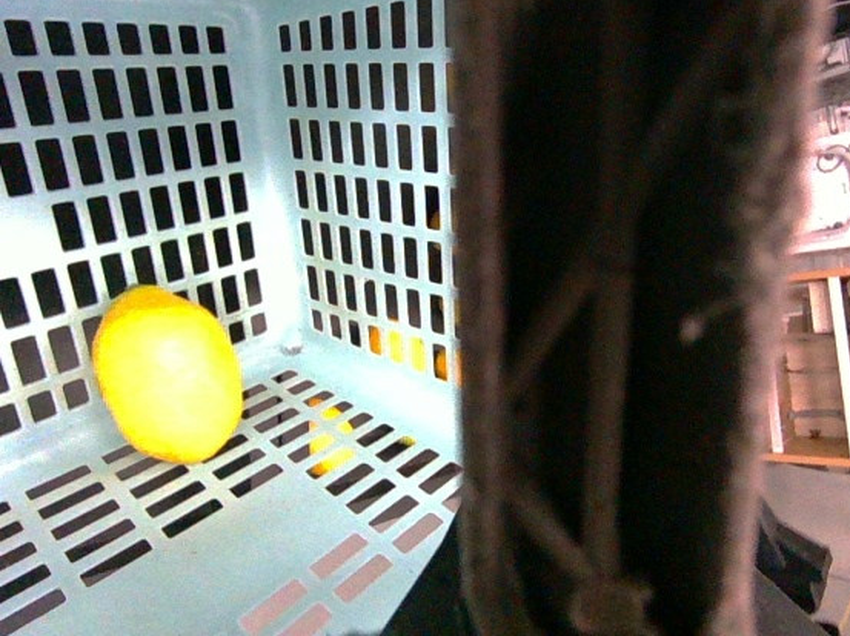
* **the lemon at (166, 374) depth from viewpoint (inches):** 10.8
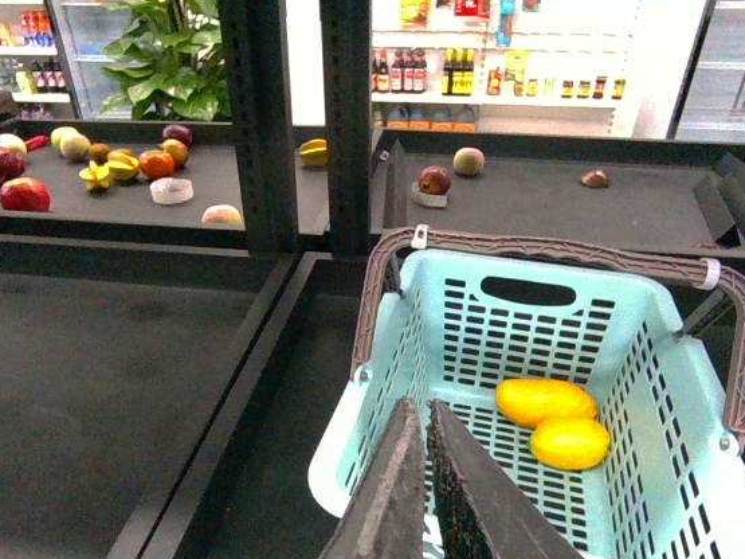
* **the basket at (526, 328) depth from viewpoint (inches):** 25.5
